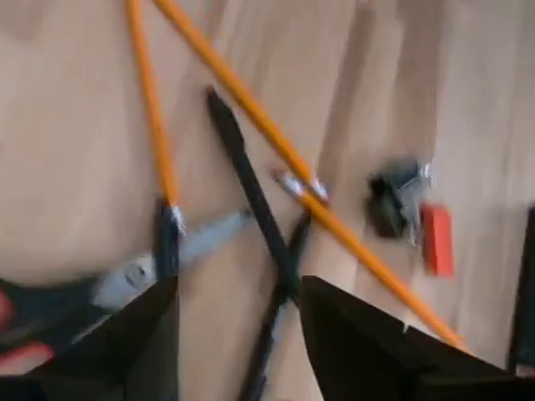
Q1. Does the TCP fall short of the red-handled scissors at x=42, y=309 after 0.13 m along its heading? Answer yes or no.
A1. No

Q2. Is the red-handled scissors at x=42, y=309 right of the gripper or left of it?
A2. Left

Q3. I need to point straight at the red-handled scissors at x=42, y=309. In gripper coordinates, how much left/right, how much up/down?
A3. 0.092 m left and 0.051 m down

